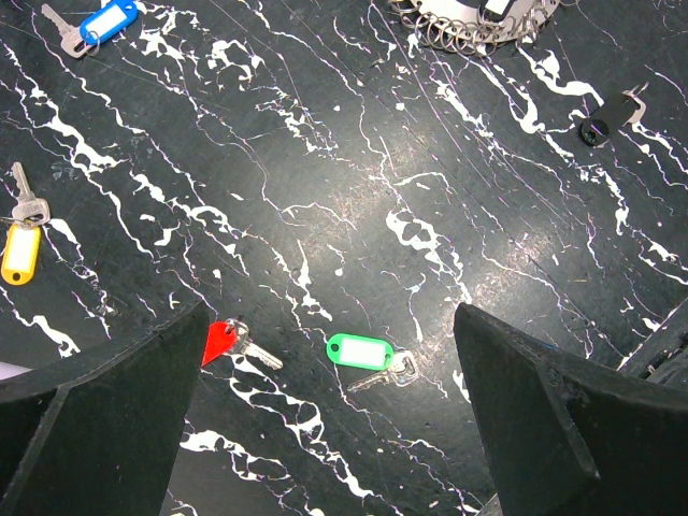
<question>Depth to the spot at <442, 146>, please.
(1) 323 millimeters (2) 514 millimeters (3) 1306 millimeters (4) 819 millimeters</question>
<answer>(1) 323 millimeters</answer>
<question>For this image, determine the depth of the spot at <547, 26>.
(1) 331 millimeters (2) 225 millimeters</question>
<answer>(1) 331 millimeters</answer>
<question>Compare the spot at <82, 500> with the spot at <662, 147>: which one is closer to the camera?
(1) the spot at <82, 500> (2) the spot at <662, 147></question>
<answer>(1) the spot at <82, 500></answer>
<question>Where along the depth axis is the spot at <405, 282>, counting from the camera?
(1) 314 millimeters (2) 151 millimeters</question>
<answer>(1) 314 millimeters</answer>
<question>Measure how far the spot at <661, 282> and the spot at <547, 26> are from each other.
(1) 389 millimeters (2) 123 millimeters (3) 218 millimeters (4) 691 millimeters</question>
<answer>(3) 218 millimeters</answer>
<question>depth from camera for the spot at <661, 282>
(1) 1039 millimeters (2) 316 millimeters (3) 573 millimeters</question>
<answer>(2) 316 millimeters</answer>
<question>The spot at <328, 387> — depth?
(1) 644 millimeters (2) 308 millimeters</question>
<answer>(2) 308 millimeters</answer>
